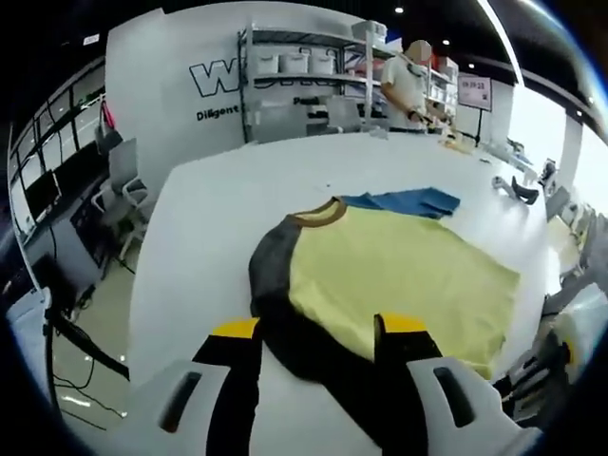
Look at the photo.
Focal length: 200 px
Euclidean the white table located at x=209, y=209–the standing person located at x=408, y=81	168.0 centimetres
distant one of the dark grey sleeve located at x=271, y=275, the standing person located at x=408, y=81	The standing person
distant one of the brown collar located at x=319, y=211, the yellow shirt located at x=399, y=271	The brown collar
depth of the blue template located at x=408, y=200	44.2 centimetres
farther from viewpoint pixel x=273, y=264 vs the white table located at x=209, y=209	The white table located at x=209, y=209
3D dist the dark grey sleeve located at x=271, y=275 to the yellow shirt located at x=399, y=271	18.7 centimetres
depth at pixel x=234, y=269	29.1 centimetres
